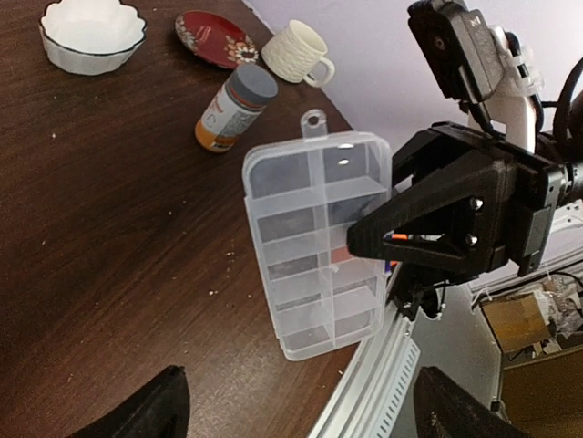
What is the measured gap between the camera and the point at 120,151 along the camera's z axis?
27.8 cm

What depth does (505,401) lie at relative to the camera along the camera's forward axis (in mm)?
2026

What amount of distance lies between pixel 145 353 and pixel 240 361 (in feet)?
0.31

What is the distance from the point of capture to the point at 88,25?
10.97 inches

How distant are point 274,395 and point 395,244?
0.23m

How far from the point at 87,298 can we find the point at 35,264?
0.06 m

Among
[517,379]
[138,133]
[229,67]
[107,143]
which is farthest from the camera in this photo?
[517,379]

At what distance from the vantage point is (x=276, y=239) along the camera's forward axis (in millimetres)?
139

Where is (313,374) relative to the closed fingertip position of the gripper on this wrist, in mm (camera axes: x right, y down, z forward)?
(15, 115, 232)

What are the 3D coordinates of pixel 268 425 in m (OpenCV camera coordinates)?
(-0.032, 0.198, 0.264)

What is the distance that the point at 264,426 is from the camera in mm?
262

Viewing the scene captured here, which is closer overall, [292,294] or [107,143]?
[292,294]

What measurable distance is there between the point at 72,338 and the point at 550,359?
328.1cm

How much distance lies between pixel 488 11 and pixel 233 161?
0.55 meters

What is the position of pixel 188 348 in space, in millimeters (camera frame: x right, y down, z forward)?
(-101, 108, 252)

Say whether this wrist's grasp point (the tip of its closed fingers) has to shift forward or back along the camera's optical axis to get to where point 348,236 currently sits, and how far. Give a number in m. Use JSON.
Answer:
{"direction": "forward", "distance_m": 0.048}

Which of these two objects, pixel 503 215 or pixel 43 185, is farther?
pixel 43 185

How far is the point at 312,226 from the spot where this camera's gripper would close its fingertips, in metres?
0.07

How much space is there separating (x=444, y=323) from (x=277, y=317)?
520 mm

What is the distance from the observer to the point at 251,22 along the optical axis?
1.822 feet

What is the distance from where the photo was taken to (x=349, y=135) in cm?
13.0

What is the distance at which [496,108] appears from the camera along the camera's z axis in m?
0.14

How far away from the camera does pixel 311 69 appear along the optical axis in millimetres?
527

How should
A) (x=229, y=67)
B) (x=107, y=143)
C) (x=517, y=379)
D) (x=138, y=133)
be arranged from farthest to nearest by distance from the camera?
(x=517, y=379)
(x=229, y=67)
(x=138, y=133)
(x=107, y=143)

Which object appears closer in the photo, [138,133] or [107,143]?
[107,143]

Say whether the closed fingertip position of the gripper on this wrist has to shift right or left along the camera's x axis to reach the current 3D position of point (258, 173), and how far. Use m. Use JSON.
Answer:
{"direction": "left", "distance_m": 0.018}

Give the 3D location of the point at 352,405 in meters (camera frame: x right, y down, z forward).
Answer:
(0.066, 0.222, 0.338)
